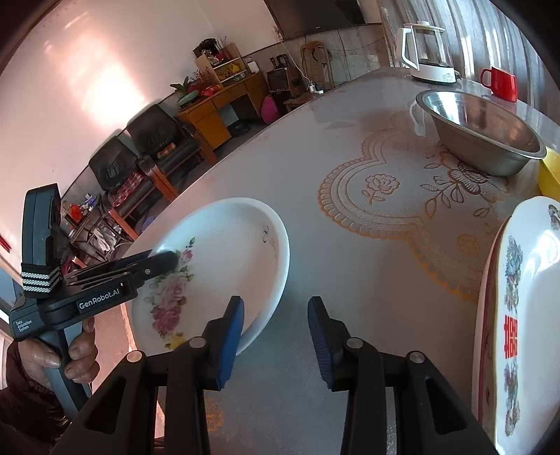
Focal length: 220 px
Does the camera see point (226, 143) at a greater distance than point (274, 175)? -> Yes.
From where this photo was taken, how far away is point (414, 272) (cm)? A rough figure will do. -> Somewhere near 12 cm.
So how far away from us is point (229, 72) in this picture (cm)? A rough figure will do. -> Roughly 221 cm from the viewpoint.
Distance of point (333, 204) from the lens (cm)? A rough figure will do. -> Depth: 18 cm.
